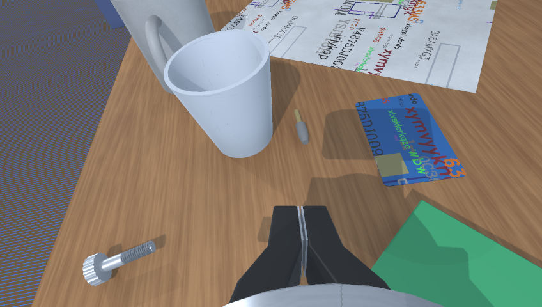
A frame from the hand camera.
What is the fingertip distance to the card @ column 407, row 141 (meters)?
Estimated at 0.134 m.
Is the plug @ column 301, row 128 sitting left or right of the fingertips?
Hmm, right.
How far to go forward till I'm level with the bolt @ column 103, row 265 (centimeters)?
Roughly 3.4 cm.
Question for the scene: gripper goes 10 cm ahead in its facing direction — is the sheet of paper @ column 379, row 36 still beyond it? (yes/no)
yes
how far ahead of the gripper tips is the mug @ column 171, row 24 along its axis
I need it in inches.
Looks like 6.5 in.
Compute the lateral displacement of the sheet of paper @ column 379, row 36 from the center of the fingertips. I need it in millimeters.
It's 102 mm right.
